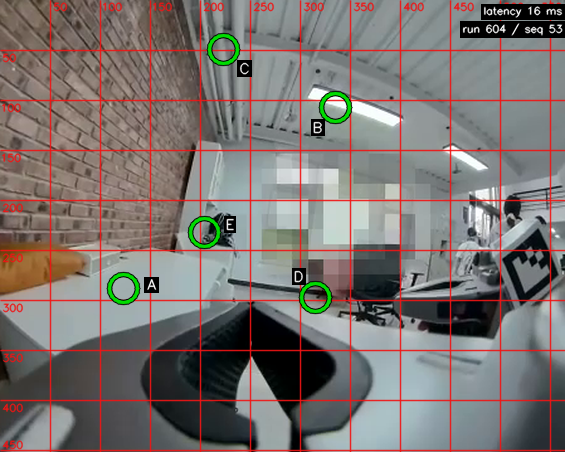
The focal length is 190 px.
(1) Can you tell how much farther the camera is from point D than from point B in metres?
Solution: By about 0.78 m.
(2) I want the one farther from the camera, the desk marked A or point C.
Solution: That's point C.
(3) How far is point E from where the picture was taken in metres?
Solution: Looks like 2.47 m.
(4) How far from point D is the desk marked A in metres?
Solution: Straight line: 3.16 m.
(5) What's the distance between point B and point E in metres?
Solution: Straight line: 2.62 m.
